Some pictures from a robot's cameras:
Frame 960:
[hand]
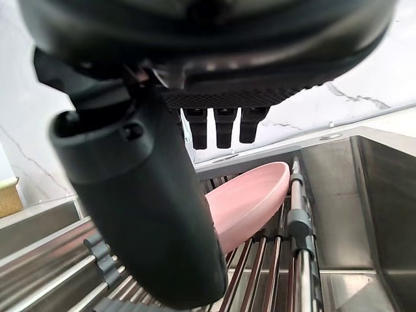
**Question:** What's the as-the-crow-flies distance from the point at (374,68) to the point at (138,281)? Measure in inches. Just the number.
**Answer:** 18.2

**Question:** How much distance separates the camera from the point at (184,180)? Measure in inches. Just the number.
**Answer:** 2.4

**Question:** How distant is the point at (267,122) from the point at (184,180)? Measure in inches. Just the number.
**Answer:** 15.9

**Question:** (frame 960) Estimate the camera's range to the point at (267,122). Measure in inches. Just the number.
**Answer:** 17.1

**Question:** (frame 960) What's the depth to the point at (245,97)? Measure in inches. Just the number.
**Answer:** 2.7

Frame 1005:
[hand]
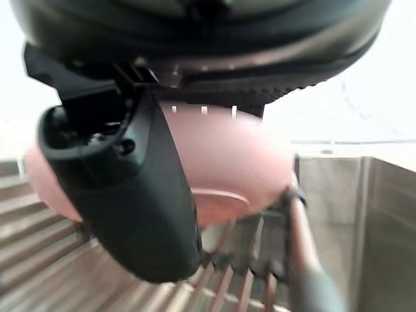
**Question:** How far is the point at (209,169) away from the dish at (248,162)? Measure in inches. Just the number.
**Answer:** 0.8

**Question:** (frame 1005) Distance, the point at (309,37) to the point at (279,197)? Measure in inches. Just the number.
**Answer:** 3.3

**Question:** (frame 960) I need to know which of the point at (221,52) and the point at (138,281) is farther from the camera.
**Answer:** point at (138,281)

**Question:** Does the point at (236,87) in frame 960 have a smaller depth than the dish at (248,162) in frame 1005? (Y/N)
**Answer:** Y.

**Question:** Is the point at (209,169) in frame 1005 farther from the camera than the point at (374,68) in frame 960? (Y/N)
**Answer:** N.

